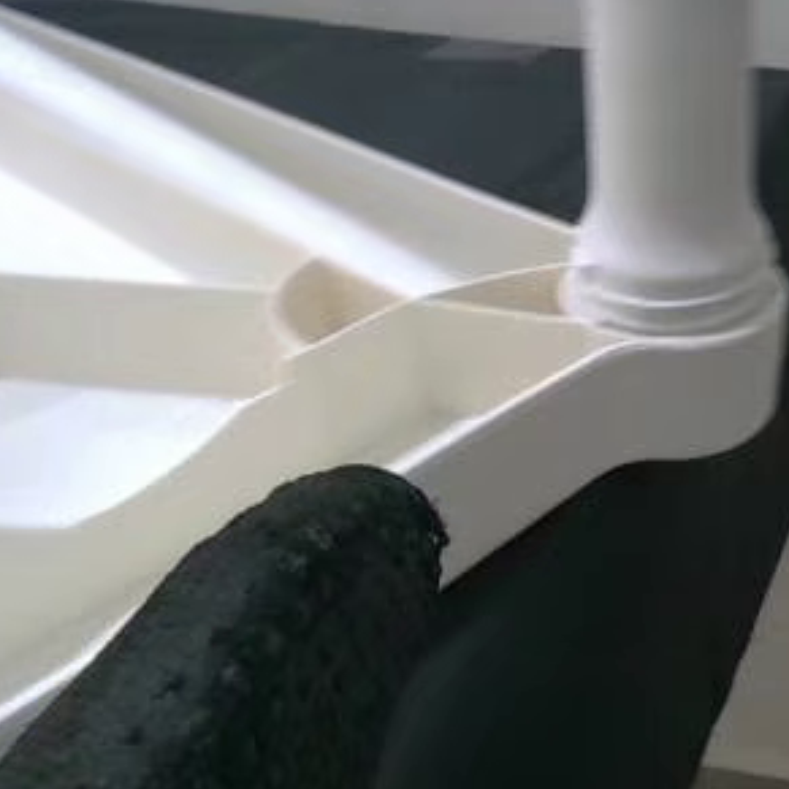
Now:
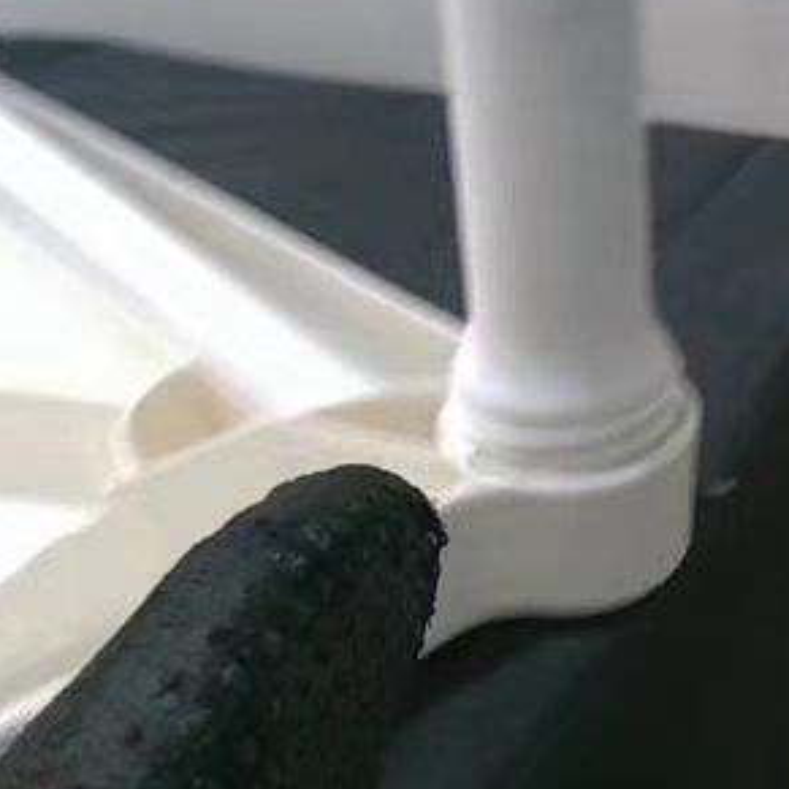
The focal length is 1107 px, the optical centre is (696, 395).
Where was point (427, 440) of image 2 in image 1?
[554, 315]
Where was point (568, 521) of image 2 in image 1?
[687, 376]
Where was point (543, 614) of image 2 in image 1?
[659, 459]
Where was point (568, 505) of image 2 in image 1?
[688, 361]
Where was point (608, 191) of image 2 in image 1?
[735, 91]
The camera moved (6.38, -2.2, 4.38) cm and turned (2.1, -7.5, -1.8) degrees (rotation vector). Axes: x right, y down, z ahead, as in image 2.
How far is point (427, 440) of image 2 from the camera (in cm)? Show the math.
Match in image 1: (554, 315)
Lens distortion: small
Corrected for the turn = (554, 315) rotated by (-2.1, 7.5, 1.8) degrees = (702, 354)
Disparity in x = 702 - 427 = 275 px
Pixels from centre = 702 - 696 = 6 px
Depth = (focal length × move right - pixels from centre × move ahead) / disparity = (1107 × 6.38 - 6 × 4.38) / 275 = (7062.66 - 26.28) / 275 = 7036.38 / 275 = 25.6 cm
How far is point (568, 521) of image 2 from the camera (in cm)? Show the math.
Match in image 1: (687, 376)
Lens distortion: small
Corrected for the turn = (687, 376) rotated by (-2.1, 7.5, 1.8) degrees = (833, 419)
Disparity in x = 833 - 568 = 265 px
Pixels from centre = 833 - 696 = 137 px
Depth = (focal length × move right - pixels from centre × move ahead) / disparity = (1107 × 6.38 - 137 × 4.38) / 265 = (7062.66 - 600.06) / 265 = 6462.6 / 265 = 24.4 cm
